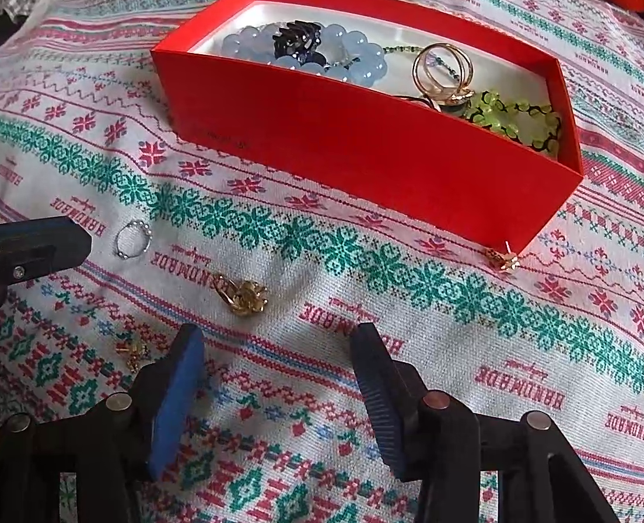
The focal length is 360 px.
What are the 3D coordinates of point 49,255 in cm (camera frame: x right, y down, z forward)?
(-10.4, -0.1, 10.9)

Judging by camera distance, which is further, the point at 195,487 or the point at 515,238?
the point at 515,238

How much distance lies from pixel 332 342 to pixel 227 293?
1.72 inches

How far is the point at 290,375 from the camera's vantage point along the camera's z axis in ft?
0.39

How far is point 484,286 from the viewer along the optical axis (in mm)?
126

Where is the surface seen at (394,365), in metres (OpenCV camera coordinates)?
(0.020, 0.029, 0.094)

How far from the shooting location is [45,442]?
54mm

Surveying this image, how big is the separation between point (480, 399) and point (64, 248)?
0.561 ft

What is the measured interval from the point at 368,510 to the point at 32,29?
50.7 centimetres

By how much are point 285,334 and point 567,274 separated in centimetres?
13.2

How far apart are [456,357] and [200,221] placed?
11.5 cm

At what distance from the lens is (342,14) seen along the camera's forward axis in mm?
166

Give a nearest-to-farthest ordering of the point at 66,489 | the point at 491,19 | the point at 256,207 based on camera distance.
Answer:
the point at 66,489, the point at 256,207, the point at 491,19

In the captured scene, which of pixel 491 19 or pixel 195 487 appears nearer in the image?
pixel 195 487

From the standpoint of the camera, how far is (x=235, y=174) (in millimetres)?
165

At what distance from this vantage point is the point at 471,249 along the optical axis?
148 mm

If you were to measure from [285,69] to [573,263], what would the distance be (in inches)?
6.21

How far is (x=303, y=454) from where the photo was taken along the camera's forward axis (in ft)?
0.35

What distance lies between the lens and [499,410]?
0.373ft

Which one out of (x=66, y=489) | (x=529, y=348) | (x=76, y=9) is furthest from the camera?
(x=76, y=9)

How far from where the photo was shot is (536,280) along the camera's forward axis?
139 millimetres

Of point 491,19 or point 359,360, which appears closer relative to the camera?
point 359,360

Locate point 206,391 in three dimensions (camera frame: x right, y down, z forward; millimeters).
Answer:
(-39, 46, 114)
